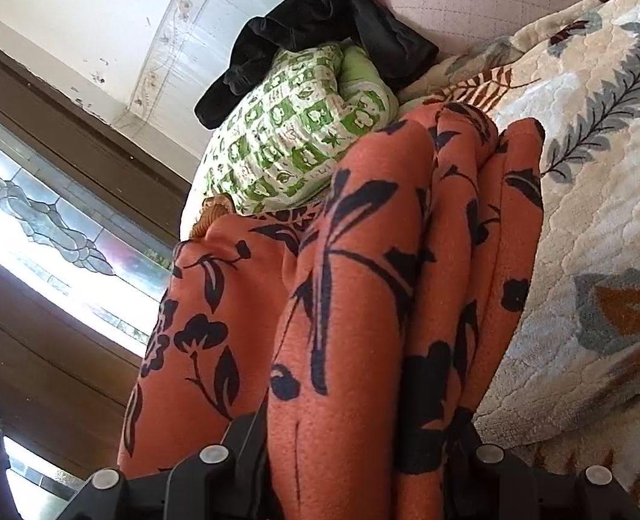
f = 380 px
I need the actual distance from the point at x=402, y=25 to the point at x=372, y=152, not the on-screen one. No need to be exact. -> 49 cm or so.
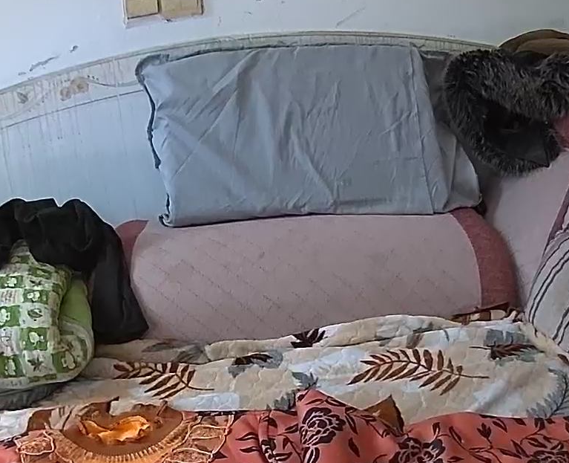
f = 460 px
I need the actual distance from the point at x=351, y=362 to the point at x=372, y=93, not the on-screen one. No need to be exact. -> 55 cm or so.
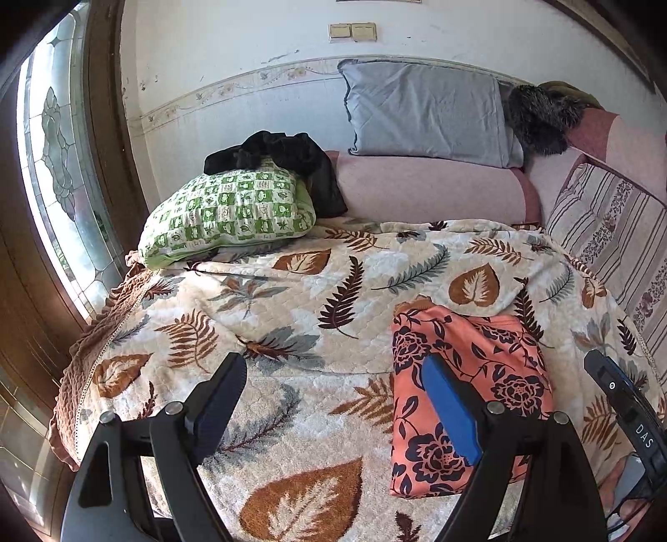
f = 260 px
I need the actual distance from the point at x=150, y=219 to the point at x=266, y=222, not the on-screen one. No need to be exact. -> 38 cm or so.
